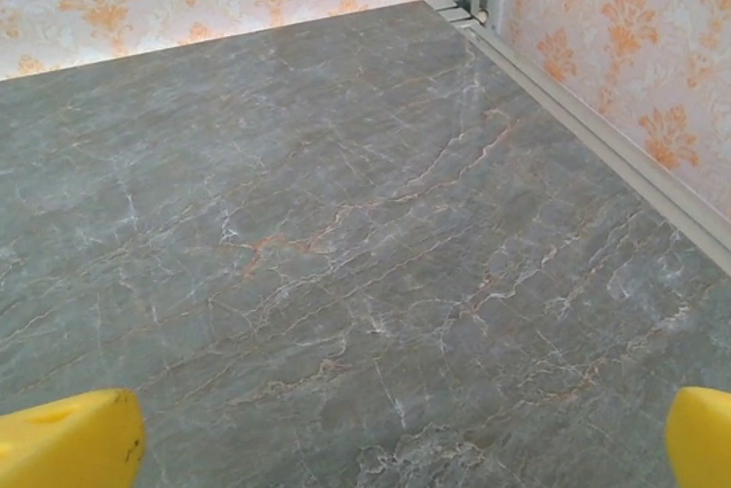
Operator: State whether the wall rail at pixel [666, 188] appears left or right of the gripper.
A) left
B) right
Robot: B
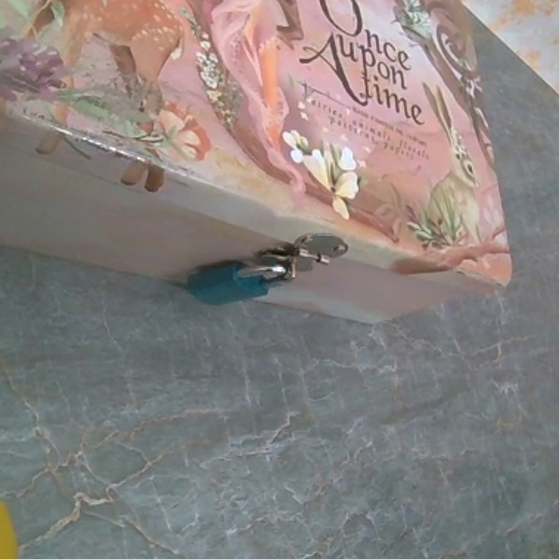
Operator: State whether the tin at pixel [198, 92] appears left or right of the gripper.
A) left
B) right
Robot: A
